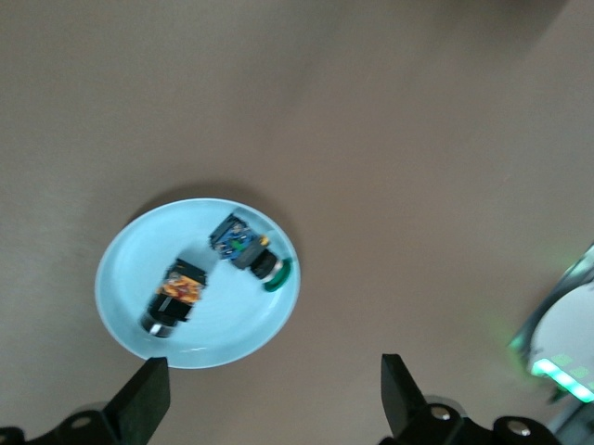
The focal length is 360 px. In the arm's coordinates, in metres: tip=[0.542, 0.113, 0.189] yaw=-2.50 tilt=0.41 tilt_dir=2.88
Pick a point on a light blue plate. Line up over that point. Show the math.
Light blue plate: pixel (236, 319)
Spot straight below the gripper: (235, 222)
Error right in the picture ≈ -0.009 m
Error up in the picture ≈ -0.119 m
Picture right, in the arm's axes = (cos(yaw), sin(yaw)) = (cos(-2.50), sin(-2.50)) = (-0.801, -0.598)
Picture up, in the arm's axes = (-sin(yaw), cos(yaw)) = (0.598, -0.801)
Move = error right × picture right + error up × picture up = -0.009 × (-0.801, -0.598) + (-0.119) × (0.598, -0.801) = (-0.064, 0.101) m
Target = tip + move = (0.542, 0.113) + (-0.064, 0.101) = (0.478, 0.214) m
Length of the move = √((-0.064)² + 0.101²) = 0.120 m
Lined up before moving (within 0.02 m)? 0.120 ≥ 0.02, so no
